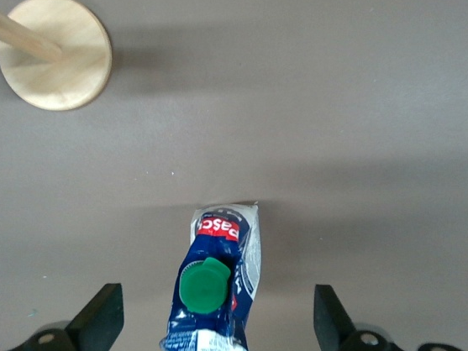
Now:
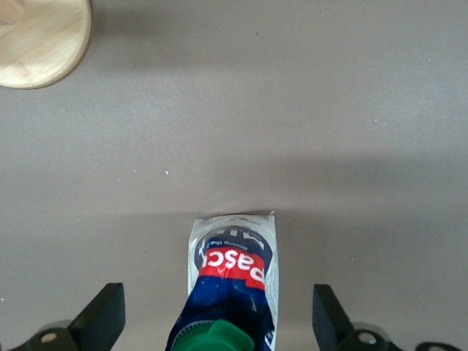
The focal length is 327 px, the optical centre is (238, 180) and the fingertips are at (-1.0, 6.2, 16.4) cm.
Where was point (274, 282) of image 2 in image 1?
[256, 254]
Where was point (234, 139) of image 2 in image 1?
[225, 146]
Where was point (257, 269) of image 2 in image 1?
[233, 230]
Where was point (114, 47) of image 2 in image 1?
[130, 77]
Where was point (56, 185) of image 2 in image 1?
[85, 185]
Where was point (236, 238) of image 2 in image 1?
[221, 214]
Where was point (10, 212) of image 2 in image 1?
[50, 207]
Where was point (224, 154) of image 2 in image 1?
[218, 158]
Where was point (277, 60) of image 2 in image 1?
[257, 83]
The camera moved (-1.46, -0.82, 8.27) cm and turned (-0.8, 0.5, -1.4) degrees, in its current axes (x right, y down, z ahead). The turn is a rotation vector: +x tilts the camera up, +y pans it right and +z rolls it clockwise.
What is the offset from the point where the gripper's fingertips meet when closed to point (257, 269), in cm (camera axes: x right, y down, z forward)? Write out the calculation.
Match in image 1: (233, 230)
Lens distortion: small
With the camera's turn undone = (233, 230) rotated by (0.8, -0.5, 1.4) degrees = (229, 225)
Shift in y = 225 - 269 = -44 px
Pixels from centre = 225 - 180 = 45 px
Depth = (focal length * move down - pixels from centre * move ahead) / shift = (327 * (-0.82) - 45 * 8.27) / (-44) = (-268.14 - 372.15) / (-44) = -640.29 / (-44) = 14.6 cm
Right of the camera = (x - centre x) * depth / focal length = (257 - 238) * 14.6 / 327 = 0.8 cm
Down from the camera = (y - centre y) * depth / focal length = (269 - 180) * 14.6 / 327 = 4.0 cm
Offset = (right, down, depth) - fingertips = (0.8, 4.0, 14.6) - (-1.0, 6.2, 16.4) = (1.8, -2.2, -1.8) cm
Between the fingers? no
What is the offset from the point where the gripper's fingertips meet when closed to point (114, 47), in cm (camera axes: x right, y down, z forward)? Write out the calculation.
Match in image 1: (130, 77)
Lens distortion: small
With the camera's turn undone = (130, 77) rotated by (0.8, -0.5, 1.4) degrees = (129, 69)
Shift in y = 69 - 47 = 22 px
Pixels from centre = 69 - 180 = -111 px
Depth = (focal length * move down - pixels from centre * move ahead) / shift = (327 * (-0.82) - (-111) * 8.27) / 22 = (-268.14 - (-917.97)) / 22 = 649.83 / 22 = 29.5 cm
Right of the camera ≈ -11.3 cm
Down from the camera ≈ -12.2 cm
Offset = (right, down, depth) - fingertips = (-11.3, -12.2, 29.5) - (-1.0, 6.2, 16.4) = (-10.3, -18.4, 13.1) cm
Between the fingers? no
